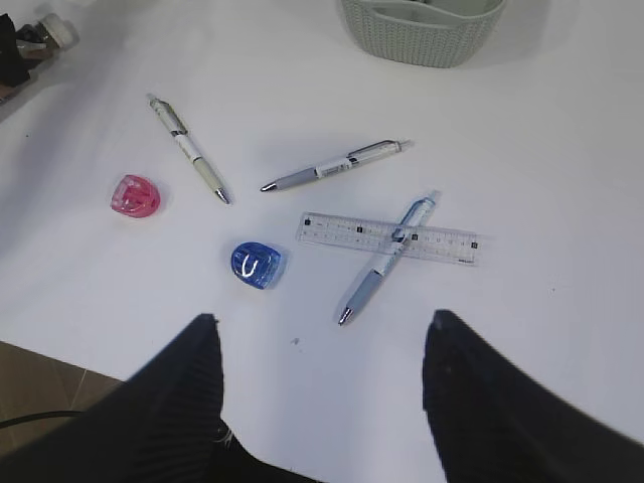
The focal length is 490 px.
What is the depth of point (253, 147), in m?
0.48
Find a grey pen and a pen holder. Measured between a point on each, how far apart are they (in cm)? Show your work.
Grey pen: pixel (380, 150), depth: about 46.4 cm
Pen holder: pixel (419, 32), depth: about 43.4 cm
Difference in the image plane: about 10.2 cm
Depth difference = 46.4 - 43.4 = 3.0 cm
Distance = sqrt(difference in the image plane^2 + depth difference^2) = sqrt(10.2^2 + 3.0^2) = 10.6 cm
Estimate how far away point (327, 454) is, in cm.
39.7
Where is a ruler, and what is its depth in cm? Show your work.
Pixel: (446, 246)
Opposite edges: (299, 225), (479, 250)
Span in the image = sqrt((479 - 299)^2 + (250 - 225)^2) = 182 px
Actual span: about 16.2 cm
Distance = focal length * actual span / span in the image = 490 * 16.2 / 182 = 43.6 cm
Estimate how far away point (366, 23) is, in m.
0.45
